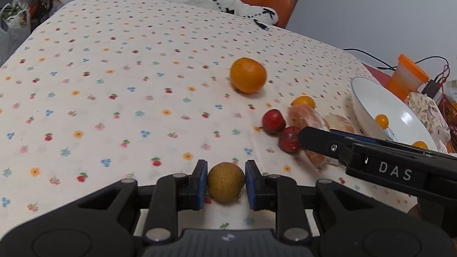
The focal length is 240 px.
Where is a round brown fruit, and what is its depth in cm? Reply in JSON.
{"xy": [225, 187], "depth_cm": 14.4}
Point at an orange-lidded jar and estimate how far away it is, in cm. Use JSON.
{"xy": [406, 76], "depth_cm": 45.0}
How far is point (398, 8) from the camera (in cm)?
86.3
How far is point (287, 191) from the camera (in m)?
0.09
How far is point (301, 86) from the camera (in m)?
0.34
